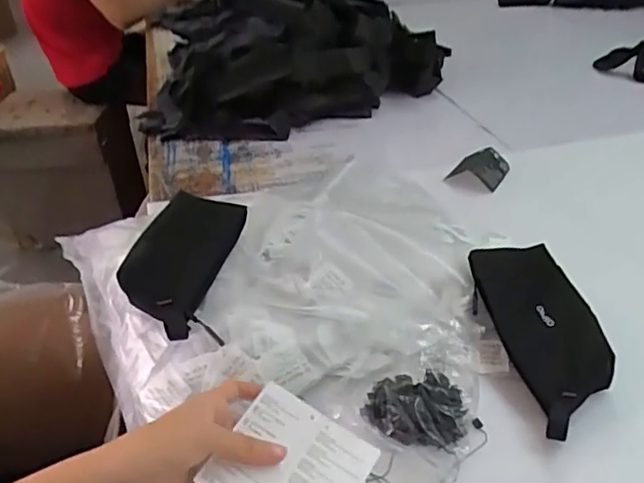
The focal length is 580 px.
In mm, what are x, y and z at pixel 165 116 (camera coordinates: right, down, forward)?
(-294, -236, 1095)

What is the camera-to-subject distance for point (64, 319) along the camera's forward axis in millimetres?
966

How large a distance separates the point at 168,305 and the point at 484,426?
0.309 meters

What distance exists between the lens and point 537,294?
603mm

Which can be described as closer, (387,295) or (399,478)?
(399,478)

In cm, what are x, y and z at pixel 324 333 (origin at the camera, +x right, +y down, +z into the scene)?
(0.2, 8.8, 55.1)

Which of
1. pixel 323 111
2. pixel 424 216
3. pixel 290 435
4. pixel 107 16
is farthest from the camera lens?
pixel 107 16

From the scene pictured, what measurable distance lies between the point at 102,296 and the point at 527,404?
0.460 metres

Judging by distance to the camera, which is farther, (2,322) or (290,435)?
(2,322)

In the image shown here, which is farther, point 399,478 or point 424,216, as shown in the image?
point 424,216

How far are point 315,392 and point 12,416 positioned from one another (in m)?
0.689

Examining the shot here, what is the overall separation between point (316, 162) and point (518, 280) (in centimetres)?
46.3

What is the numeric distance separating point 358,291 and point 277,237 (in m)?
0.160

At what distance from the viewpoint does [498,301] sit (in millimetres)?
601

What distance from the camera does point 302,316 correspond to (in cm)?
54.6

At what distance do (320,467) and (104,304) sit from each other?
13.50 inches

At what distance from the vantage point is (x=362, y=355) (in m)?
0.583

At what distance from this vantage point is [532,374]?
550 mm

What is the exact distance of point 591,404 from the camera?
52.5 centimetres

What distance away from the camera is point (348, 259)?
0.603 m

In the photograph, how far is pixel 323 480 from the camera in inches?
15.91

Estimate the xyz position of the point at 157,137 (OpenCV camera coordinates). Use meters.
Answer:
(-0.301, -0.190, 1.068)

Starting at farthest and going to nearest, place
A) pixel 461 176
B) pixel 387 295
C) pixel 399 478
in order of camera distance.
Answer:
pixel 461 176, pixel 387 295, pixel 399 478
